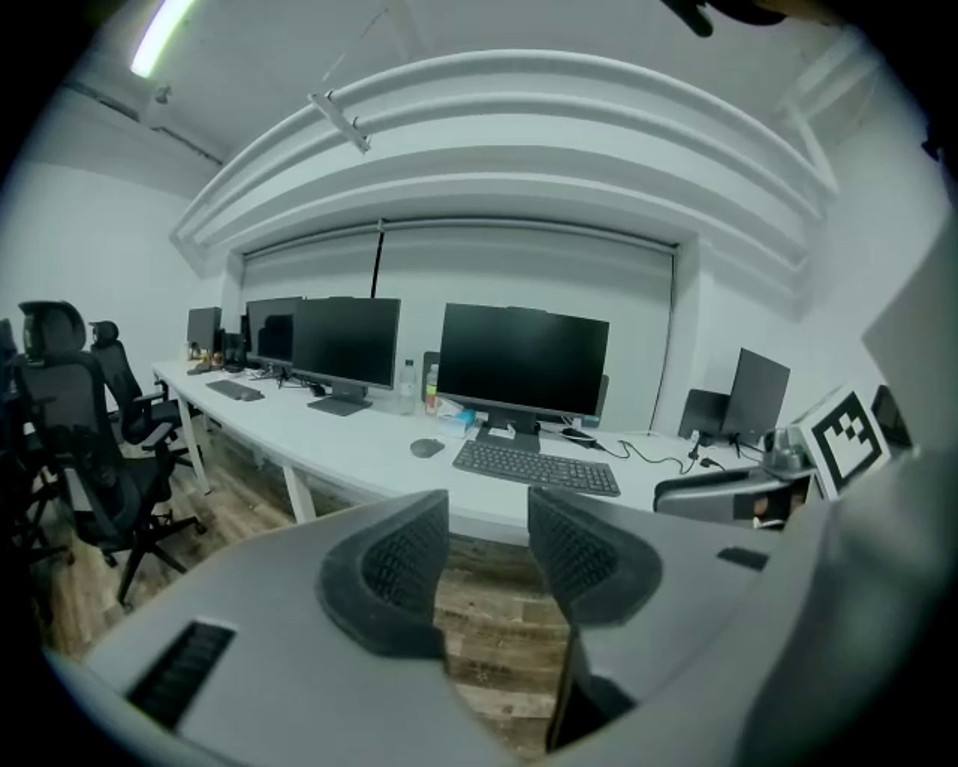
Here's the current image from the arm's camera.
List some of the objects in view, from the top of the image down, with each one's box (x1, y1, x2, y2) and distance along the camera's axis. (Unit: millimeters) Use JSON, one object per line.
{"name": "black computer monitor", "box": [292, 297, 401, 415], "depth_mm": 775}
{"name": "black computer monitor", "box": [439, 304, 609, 451], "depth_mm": 716}
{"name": "clear plastic bottle", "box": [398, 360, 416, 415], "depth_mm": 835}
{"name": "clear plastic bottle", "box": [425, 364, 439, 415], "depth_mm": 871}
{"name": "computer mouse", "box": [410, 439, 445, 458], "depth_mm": 583}
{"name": "black computer keyboard", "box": [454, 440, 620, 496], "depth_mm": 579}

